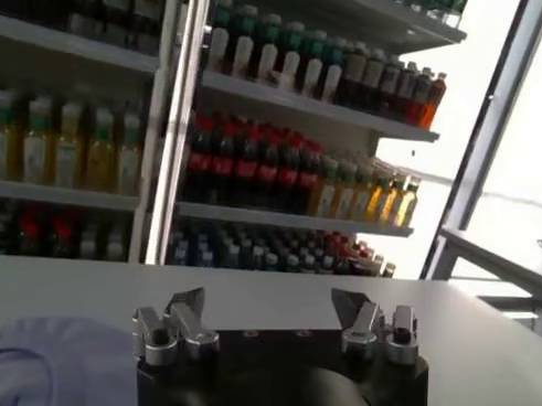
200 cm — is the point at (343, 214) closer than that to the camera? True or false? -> true
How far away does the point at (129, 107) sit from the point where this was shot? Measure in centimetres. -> Approximately 111.6 cm.
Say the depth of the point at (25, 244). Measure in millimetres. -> 876 mm.
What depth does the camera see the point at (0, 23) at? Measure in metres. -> I'd estimate 0.741 m.
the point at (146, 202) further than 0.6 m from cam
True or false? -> true
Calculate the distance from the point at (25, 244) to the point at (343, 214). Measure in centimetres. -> The distance is about 94.8 cm.
